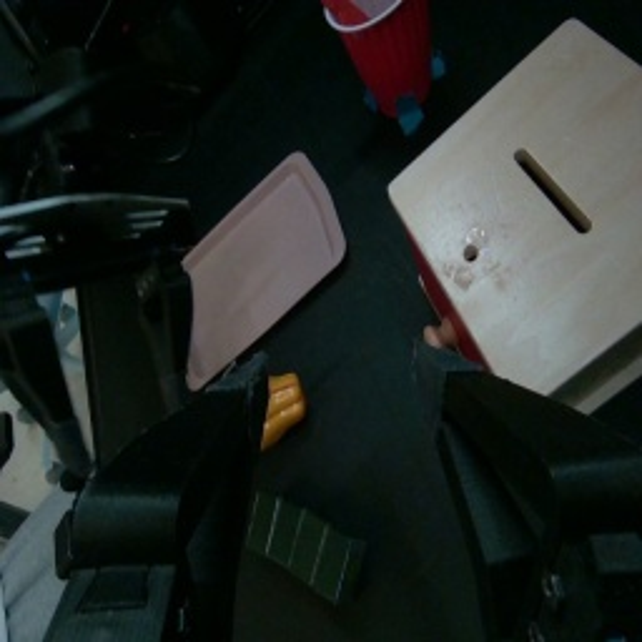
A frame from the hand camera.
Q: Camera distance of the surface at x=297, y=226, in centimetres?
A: 48.8 cm
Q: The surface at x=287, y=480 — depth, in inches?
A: 15.2 in
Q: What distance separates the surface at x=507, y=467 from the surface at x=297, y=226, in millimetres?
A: 423 mm
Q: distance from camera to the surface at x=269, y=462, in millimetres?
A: 401 mm
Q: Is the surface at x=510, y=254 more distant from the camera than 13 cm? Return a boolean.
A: true
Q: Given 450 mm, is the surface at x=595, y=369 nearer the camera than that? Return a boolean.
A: true
